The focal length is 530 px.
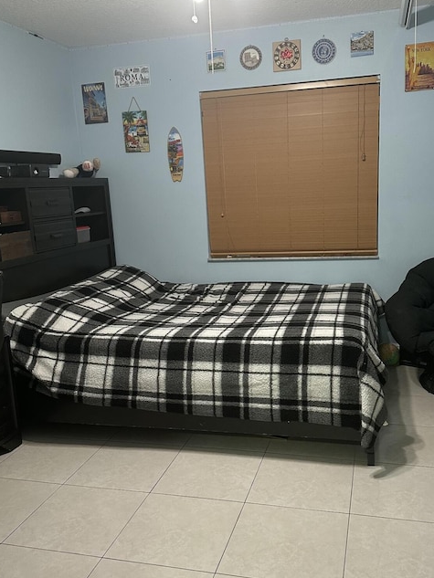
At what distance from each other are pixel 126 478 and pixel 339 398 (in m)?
1.11

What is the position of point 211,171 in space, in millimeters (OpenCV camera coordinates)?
(-42, -939, 4239)

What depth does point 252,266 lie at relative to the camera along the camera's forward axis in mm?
4327

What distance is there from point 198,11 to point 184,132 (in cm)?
93

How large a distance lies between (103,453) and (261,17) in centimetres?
306

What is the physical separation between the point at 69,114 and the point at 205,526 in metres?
3.48

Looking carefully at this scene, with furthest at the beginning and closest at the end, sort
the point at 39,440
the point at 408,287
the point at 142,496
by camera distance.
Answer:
the point at 408,287 → the point at 39,440 → the point at 142,496

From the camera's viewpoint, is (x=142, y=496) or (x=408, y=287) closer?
(x=142, y=496)

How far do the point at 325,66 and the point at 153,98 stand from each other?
136cm

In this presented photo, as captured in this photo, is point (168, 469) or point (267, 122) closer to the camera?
point (168, 469)

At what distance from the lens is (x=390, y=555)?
1.92m

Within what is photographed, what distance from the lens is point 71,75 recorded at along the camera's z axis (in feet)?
14.5

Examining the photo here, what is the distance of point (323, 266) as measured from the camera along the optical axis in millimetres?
4161

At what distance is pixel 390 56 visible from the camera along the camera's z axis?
375cm

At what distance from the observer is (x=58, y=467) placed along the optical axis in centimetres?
274

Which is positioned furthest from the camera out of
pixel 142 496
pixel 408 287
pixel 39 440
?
pixel 408 287

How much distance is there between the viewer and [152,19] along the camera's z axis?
3.69m

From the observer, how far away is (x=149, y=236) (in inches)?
177

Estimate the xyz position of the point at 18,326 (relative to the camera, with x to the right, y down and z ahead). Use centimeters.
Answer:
(-110, 21, 299)

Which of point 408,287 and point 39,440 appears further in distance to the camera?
point 408,287

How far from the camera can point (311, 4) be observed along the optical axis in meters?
3.48

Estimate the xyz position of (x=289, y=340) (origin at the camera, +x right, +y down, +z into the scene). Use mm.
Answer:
(372, 263, 2708)

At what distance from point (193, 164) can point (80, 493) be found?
106 inches
